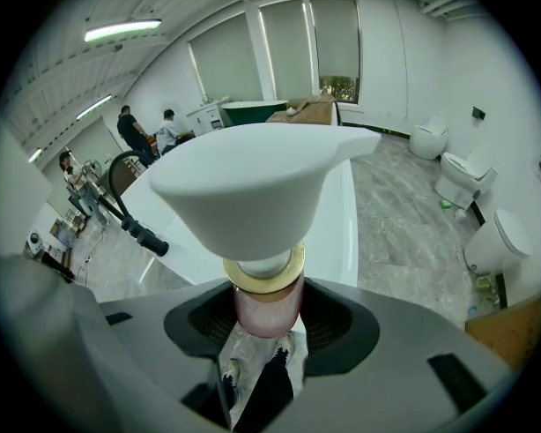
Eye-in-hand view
How much further from the camera does the spot at pixel x=239, y=105 appear to be than the spot at pixel x=361, y=195 in cm? No need to be exact. Spell it out. ninety-six centimetres
Estimate the distance between the camera and the spot at pixel x=225, y=117. Use cm. No need to be exact. Spell it out. two hundred twenty-four centimetres
Checking: how far is the spot at pixel x=379, y=122 from my camera right now in cm? No need to be exact. Spell it out. one hundred sixty-seven centimetres
